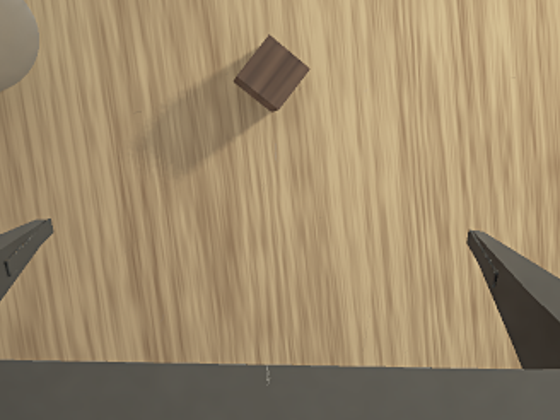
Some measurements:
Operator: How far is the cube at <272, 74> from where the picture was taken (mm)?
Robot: About 204mm
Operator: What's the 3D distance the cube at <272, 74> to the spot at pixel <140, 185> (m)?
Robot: About 0.080m
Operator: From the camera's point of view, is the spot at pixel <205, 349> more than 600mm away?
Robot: No
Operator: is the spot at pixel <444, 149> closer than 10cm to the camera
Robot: No
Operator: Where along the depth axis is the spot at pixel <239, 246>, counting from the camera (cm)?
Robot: About 23.8cm
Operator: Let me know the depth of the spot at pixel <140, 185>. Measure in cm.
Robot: About 22.6cm
